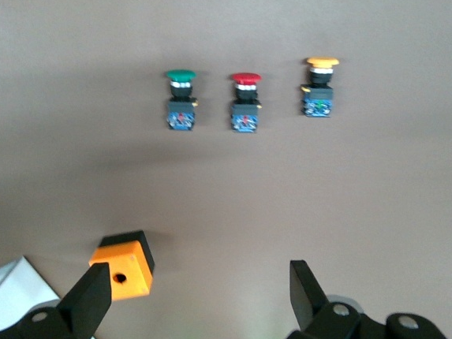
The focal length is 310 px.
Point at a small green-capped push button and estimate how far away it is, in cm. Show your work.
Pixel: (177, 75)
Endpoints: (167, 76), (195, 76)
Apparent span = 195 - 167 = 28 px
True span ≈ 3.5 cm
Depth = focal length * true span / apparent span = 310 * 3.5 / 28 = 38.8 cm
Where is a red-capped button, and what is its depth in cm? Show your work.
Pixel: (244, 79)
Endpoints: (233, 78), (260, 78)
Apparent span = 260 - 233 = 27 px
True span ≈ 3.6 cm
Depth = focal length * true span / apparent span = 310 * 3.6 / 27 = 41.3 cm
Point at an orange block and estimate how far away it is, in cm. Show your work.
Pixel: (126, 252)
Endpoints: (116, 235), (127, 297)
Apparent span = sqrt((127 - 116)^2 + (297 - 235)^2) = 63 px
True span ≈ 9.8 cm
Depth = focal length * true span / apparent span = 310 * 9.8 / 63 = 48.2 cm
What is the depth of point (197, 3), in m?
0.385
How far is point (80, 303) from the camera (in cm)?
11.7
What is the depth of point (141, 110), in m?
0.433
